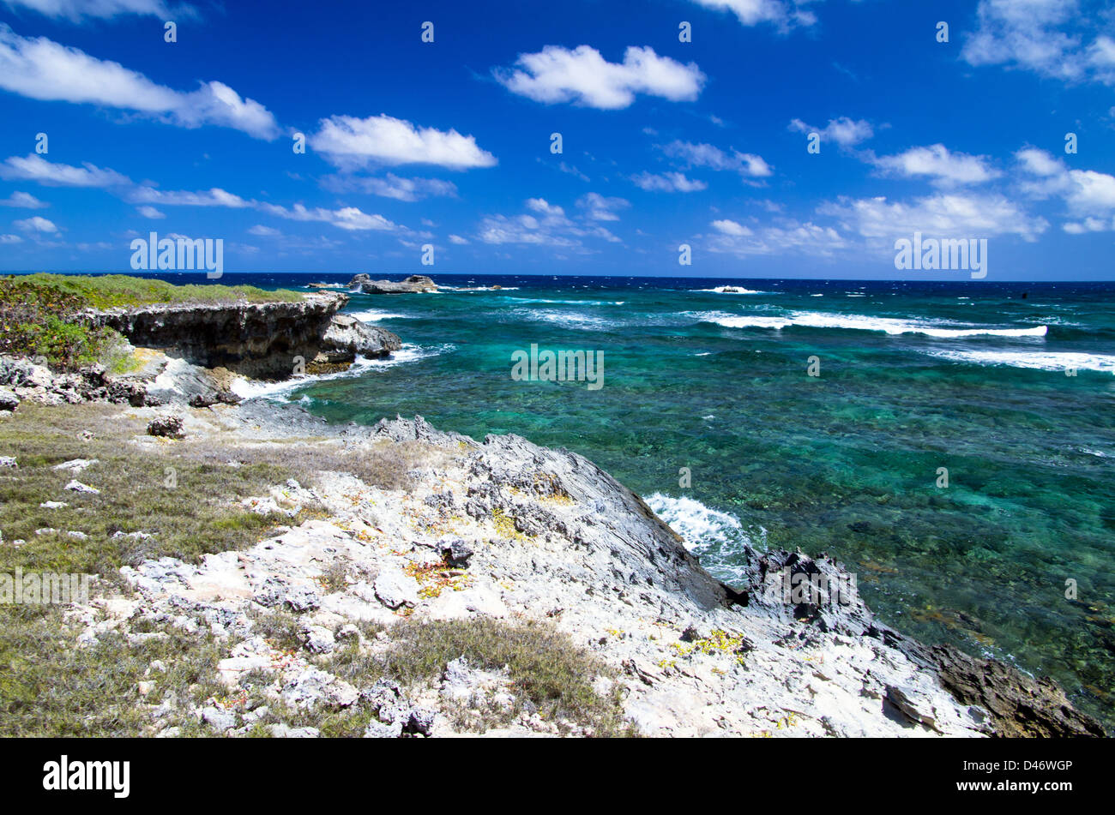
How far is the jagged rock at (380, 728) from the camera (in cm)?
501.2
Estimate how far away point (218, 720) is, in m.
4.824
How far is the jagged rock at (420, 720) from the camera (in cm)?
512.1
